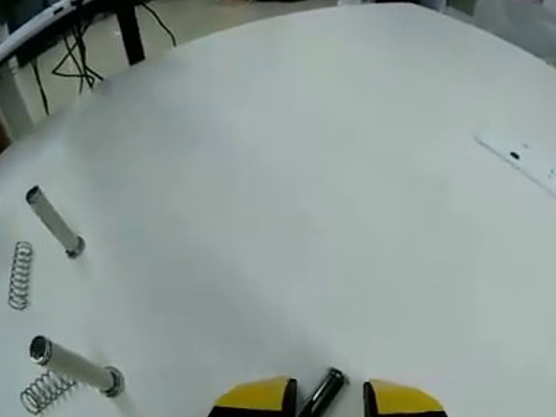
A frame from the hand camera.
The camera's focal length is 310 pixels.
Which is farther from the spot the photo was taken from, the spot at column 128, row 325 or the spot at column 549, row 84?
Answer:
The spot at column 549, row 84
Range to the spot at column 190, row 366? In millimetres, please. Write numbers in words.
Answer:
One hundred thirty-four millimetres
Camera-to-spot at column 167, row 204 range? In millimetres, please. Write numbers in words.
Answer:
Two hundred seven millimetres
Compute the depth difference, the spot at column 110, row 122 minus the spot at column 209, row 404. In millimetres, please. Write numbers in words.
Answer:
One hundred seventy-nine millimetres
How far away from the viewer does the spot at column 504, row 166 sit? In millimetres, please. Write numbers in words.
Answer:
Two hundred twenty millimetres
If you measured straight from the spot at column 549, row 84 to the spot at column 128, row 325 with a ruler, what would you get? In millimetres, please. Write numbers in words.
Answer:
Seven hundred sixteen millimetres
